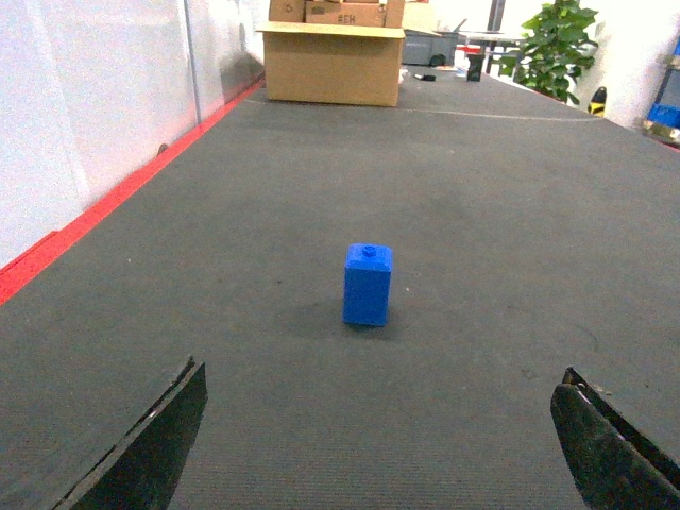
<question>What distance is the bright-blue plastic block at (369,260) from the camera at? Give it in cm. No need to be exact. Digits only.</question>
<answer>42</answer>
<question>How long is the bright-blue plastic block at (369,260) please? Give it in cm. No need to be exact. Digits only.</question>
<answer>8</answer>
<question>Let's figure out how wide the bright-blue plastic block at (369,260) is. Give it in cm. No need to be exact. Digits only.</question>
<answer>4</answer>
